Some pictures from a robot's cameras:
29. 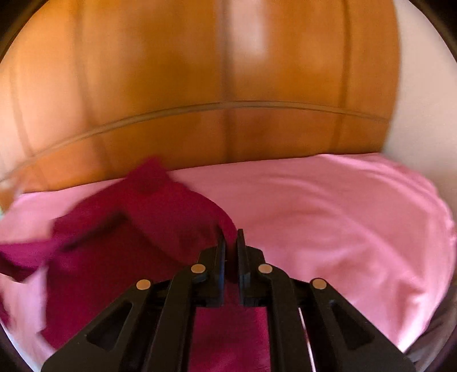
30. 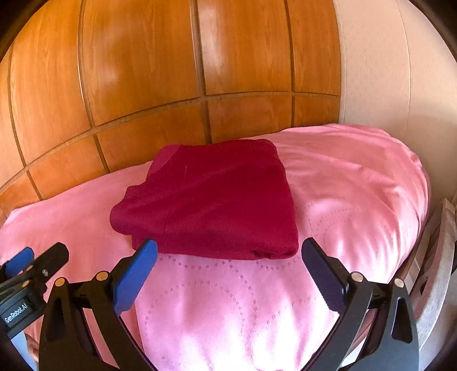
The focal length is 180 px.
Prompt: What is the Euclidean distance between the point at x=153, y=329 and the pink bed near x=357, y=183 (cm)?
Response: approx 41.0 cm

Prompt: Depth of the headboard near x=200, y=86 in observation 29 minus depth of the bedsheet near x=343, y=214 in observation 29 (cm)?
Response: I'd say 7.5 cm.

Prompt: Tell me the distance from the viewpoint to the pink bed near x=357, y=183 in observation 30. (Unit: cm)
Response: About 29.6 cm.

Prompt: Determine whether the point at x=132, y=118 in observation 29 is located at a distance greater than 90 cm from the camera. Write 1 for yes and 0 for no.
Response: 0

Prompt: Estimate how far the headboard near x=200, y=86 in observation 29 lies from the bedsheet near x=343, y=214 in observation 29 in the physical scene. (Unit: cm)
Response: About 46.3 cm apart.

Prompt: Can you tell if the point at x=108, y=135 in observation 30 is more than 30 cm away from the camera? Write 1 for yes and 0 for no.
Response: 1

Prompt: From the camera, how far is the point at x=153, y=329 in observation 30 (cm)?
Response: The camera is 12.0 cm from the point at x=153, y=329 in observation 30.

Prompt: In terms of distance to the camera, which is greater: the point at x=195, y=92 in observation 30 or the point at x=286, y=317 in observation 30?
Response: It's the point at x=195, y=92 in observation 30.

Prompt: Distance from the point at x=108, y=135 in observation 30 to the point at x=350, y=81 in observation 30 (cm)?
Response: The distance is about 118.0 cm.

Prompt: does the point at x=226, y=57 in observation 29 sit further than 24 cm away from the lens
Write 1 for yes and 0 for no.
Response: 1

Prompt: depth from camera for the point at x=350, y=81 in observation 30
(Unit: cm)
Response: That's 66.8 cm.

